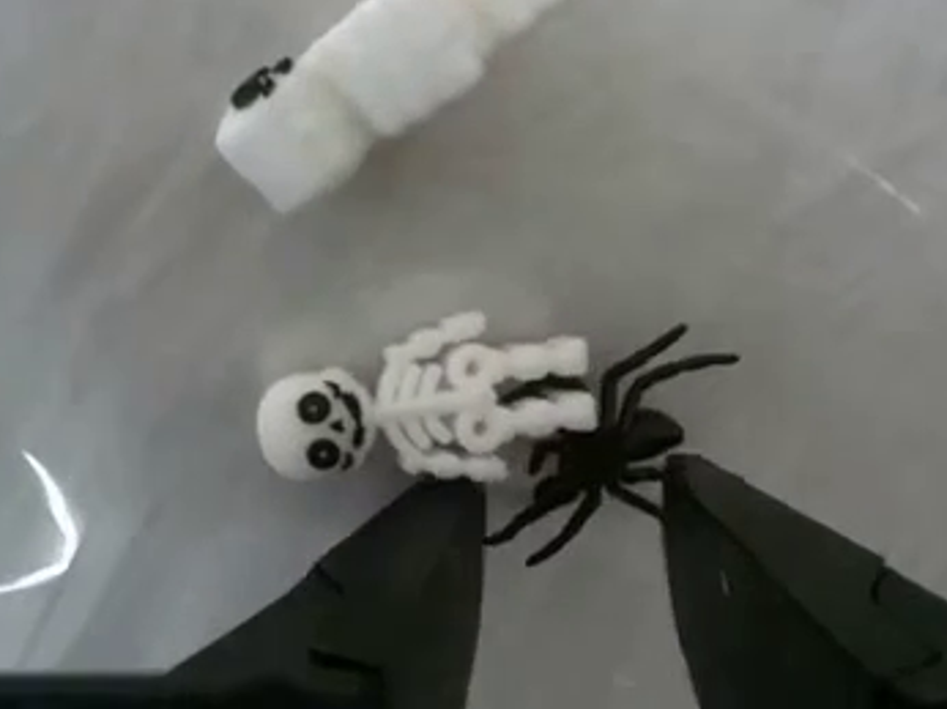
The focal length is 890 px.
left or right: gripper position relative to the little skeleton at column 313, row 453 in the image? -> right
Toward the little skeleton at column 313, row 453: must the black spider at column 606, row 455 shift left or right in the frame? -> left
